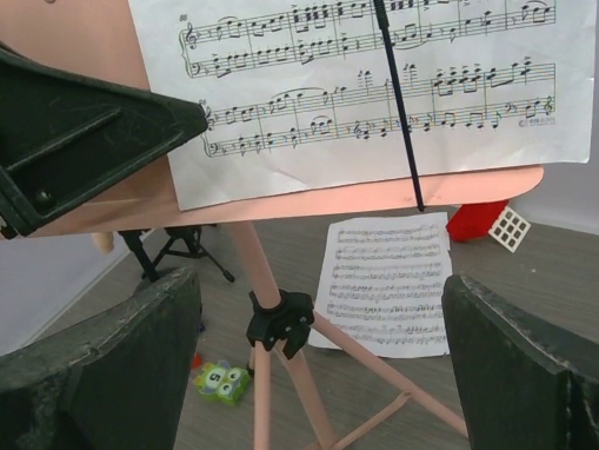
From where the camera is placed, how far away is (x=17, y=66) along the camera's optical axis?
0.631ft

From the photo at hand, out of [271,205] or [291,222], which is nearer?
[271,205]

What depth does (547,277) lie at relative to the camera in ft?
2.417

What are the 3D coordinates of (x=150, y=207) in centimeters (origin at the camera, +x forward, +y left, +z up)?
(27.2, 7.8, 0.9)

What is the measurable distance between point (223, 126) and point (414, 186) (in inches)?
3.86

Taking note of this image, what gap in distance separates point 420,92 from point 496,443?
0.164m

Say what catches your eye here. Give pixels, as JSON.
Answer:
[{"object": "thin black wire page holder", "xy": [395, 83]}]

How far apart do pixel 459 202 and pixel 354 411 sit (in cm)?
48.5

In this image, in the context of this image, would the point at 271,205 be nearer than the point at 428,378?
Yes

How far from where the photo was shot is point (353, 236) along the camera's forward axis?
898 mm

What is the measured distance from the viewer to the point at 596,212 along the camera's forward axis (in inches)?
30.75

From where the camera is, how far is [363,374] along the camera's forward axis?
69.1 centimetres

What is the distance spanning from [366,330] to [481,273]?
0.201 meters

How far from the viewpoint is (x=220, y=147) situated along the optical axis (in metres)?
0.258

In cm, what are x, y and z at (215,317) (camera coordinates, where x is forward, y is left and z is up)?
(83.3, 13.3, -14.9)

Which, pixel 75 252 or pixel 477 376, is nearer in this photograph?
pixel 477 376

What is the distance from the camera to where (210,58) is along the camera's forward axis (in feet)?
0.792

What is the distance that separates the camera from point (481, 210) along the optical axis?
0.804 m
